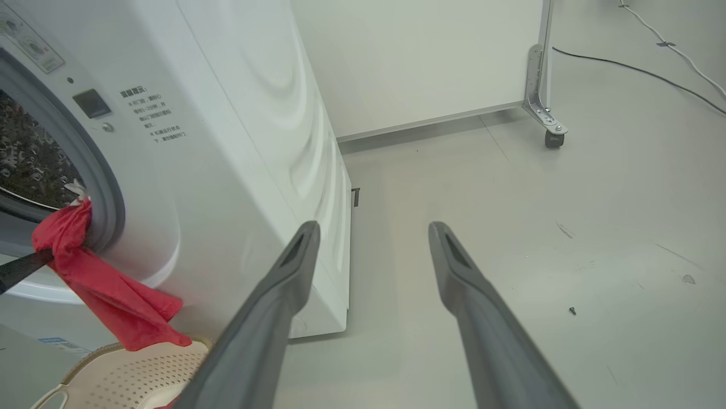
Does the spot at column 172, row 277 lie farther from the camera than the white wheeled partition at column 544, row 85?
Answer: no
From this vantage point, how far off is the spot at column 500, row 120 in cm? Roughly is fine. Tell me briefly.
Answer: 89 centimeters from the camera.
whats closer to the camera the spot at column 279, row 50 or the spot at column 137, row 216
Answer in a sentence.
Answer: The spot at column 137, row 216 is the nearer one.
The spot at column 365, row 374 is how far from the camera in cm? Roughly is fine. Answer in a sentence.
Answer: It's 44 centimeters away.
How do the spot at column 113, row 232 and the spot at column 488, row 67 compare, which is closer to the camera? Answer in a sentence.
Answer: The nearer one is the spot at column 113, row 232.
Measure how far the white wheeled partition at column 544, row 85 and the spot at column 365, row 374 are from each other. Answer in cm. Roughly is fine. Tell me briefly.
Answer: Around 86 centimeters, point to point.
